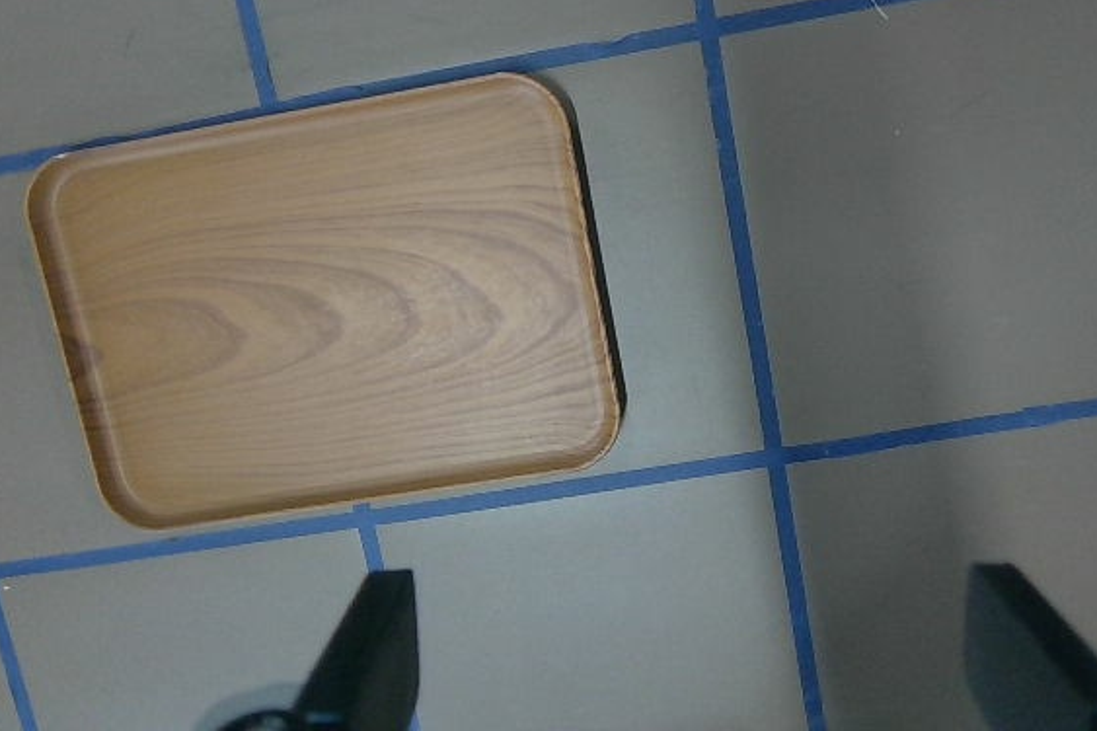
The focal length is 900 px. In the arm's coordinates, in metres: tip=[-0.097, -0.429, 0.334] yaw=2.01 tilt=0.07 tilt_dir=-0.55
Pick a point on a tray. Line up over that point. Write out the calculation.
Tray: at (326, 303)
Going straight down, the gripper lands at: (675, 280)
Offset right in the picture ≈ -0.196 m
Offset up in the picture ≈ -0.012 m
Picture right, in the arm's axes = (cos(yaw), sin(yaw)) = (cos(2.01), sin(2.01)) = (-0.425, 0.905)
Picture up, in the arm's axes = (-sin(yaw), cos(yaw)) = (-0.905, -0.425)
Move = offset right × picture right + offset up × picture up = -0.196 × (-0.425, 0.905) + (-0.012) × (-0.905, -0.425) = (0.094, -0.172) m
New position = tip + move = (-0.097, -0.429) + (0.094, -0.172) = (-0.003, -0.601) m
Distance to move = √(0.094² + (-0.172)²) = 0.196 m
Lined up before the move (within 0.02 m)? 0.196 ≥ 0.02, so no
